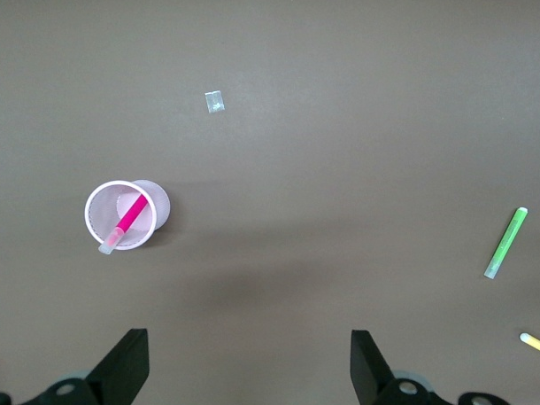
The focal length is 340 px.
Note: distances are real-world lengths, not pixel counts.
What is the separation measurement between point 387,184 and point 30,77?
56.6 cm

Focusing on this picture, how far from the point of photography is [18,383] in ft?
1.849

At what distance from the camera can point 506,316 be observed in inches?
23.78

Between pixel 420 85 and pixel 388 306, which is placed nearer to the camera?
pixel 420 85

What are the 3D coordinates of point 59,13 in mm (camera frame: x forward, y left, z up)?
(494, 302, 270)

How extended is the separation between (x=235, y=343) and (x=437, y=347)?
1.185 feet

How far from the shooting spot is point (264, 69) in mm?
522

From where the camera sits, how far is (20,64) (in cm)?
50.0

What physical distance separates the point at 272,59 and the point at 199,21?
0.119m

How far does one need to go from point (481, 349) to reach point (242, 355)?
0.431 meters

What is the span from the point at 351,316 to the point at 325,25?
0.472m

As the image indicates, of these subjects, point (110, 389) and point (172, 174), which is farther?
point (172, 174)

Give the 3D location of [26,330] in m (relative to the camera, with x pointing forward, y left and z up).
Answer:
(0.553, 0.397, -0.207)

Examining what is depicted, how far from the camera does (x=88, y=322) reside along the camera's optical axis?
55.8 centimetres

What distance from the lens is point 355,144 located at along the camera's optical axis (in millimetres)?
547

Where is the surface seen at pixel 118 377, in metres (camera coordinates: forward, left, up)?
(0.120, 0.054, -0.062)

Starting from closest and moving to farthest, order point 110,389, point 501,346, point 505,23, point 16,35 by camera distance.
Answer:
point 110,389 < point 16,35 < point 505,23 < point 501,346

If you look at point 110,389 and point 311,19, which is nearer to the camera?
point 110,389

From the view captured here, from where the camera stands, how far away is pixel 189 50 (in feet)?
1.680

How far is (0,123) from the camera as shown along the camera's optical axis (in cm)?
50.9

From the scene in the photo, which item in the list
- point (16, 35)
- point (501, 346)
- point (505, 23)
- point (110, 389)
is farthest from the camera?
point (501, 346)

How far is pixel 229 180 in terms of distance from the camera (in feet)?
1.777

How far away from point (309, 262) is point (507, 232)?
0.345m
